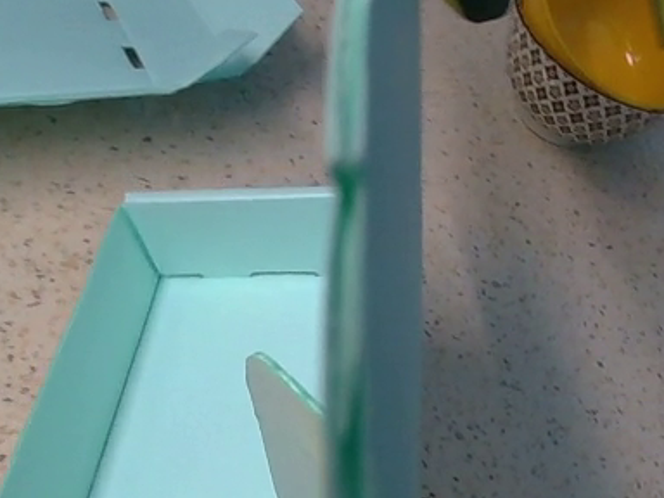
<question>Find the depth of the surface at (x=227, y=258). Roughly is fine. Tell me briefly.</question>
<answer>That's 26cm.</answer>
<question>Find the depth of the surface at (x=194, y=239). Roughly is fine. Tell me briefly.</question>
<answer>That's 25cm.</answer>
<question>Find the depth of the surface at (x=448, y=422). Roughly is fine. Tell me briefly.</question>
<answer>That's 27cm.</answer>
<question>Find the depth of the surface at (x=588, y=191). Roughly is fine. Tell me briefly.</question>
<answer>That's 39cm.</answer>
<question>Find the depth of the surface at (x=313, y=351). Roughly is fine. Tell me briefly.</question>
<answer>That's 24cm.</answer>
